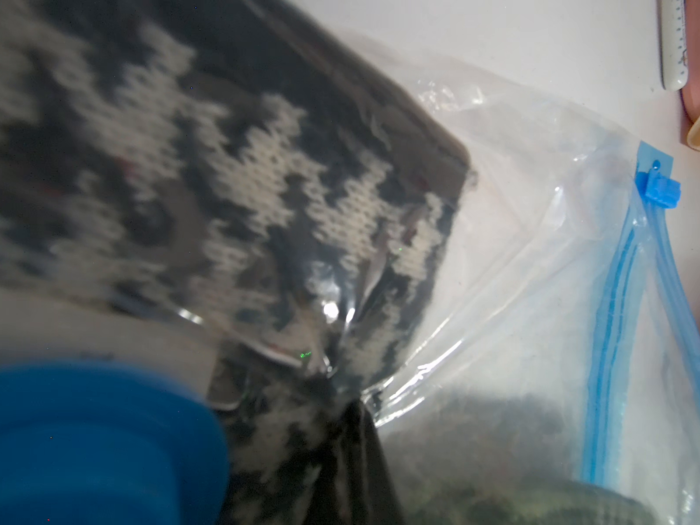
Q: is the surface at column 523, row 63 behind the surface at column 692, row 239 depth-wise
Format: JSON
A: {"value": false}
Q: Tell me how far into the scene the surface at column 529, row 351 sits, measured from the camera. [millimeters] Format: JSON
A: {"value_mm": 136}
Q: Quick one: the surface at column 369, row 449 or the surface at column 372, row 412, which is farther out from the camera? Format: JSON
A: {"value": "surface at column 372, row 412"}
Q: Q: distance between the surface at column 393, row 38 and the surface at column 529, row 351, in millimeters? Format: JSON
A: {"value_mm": 135}
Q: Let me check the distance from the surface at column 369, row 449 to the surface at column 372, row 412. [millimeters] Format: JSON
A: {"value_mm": 30}
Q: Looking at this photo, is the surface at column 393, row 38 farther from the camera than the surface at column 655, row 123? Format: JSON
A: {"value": false}
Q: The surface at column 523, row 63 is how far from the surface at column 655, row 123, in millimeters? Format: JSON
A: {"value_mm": 147}
